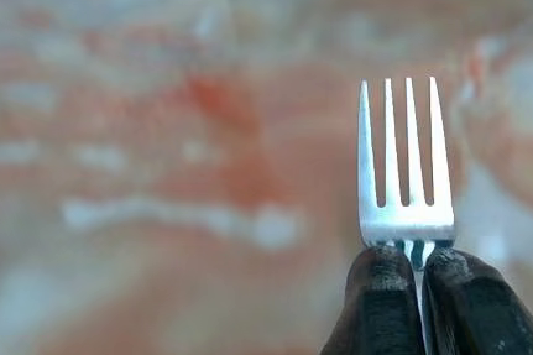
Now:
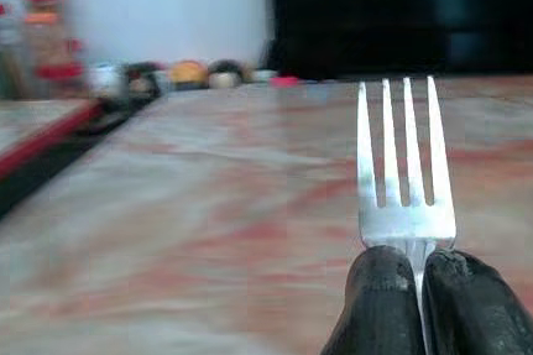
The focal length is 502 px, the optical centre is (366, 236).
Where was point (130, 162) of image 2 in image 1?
out of view
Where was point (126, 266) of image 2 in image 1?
out of view
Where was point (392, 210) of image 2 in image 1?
moved
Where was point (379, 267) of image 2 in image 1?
on the gripper
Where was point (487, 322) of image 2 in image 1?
on the gripper
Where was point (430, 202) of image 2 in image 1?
moved
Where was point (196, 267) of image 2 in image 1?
out of view
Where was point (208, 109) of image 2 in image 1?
out of view
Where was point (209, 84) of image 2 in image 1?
out of view
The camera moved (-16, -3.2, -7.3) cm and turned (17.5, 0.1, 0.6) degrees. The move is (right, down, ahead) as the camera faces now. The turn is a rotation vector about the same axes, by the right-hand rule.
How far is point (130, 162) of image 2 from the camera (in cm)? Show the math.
Same point in image 1: out of view, so can't triangulate
Estimated depth ≈ 51.0 cm
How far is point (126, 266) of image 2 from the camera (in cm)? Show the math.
Same point in image 1: out of view, so can't triangulate
Estimated depth ≈ 32.3 cm
